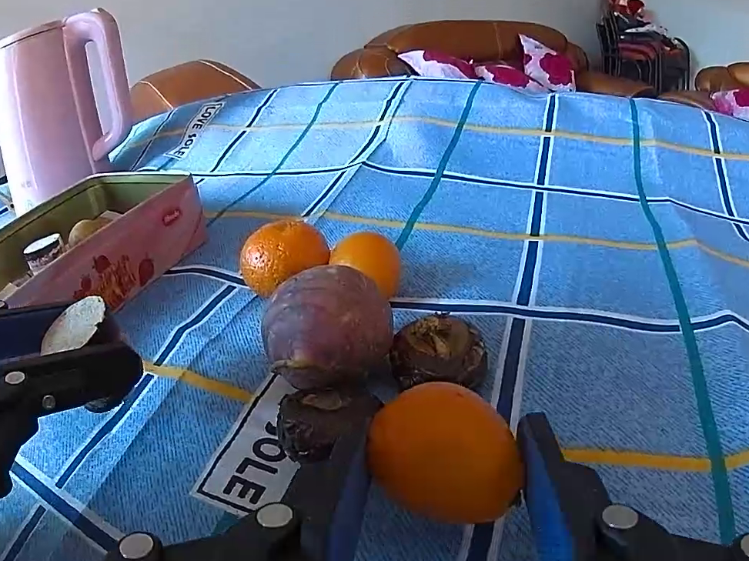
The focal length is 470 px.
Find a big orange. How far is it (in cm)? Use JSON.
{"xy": [443, 452], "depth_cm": 10.3}
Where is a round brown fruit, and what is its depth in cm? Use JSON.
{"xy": [327, 326], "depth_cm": 15.3}
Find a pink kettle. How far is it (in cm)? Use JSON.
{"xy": [53, 139], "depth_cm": 35.5}
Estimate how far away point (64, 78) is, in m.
0.339
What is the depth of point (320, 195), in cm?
34.0
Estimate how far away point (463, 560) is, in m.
0.122
